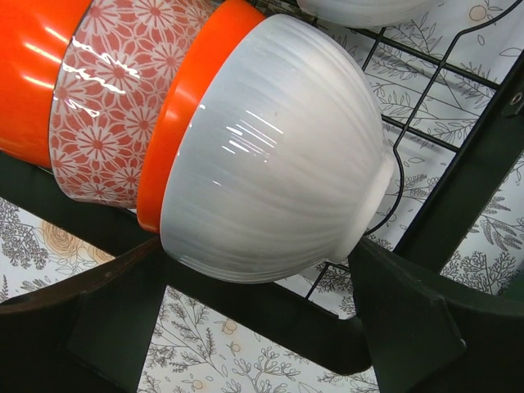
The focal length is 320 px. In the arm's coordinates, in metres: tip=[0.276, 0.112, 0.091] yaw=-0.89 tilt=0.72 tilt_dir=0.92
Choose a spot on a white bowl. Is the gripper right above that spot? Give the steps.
White bowl: pixel (282, 168)
Where the gripper would land: (259, 241)
Gap right in the image ≈ 0.017 m
Gap up in the image ≈ 0.038 m
Image right, in the arm's axes = (cos(yaw), sin(yaw)) = (cos(-0.89), sin(-0.89)) = (0.629, -0.777)
Image up, in the arm's axes = (-sin(yaw), cos(yaw)) = (0.777, 0.629)
Move = gap right × image right + gap up × image up = 0.017 × (0.629, -0.777) + 0.038 × (0.777, 0.629) = (0.040, 0.011) m
New position = tip + move = (0.276, 0.112) + (0.040, 0.011) = (0.316, 0.123) m
Distance to move = √(0.040² + 0.011²) = 0.041 m
Lined up (within 0.02 m)? 0.041 ≥ 0.02, so no
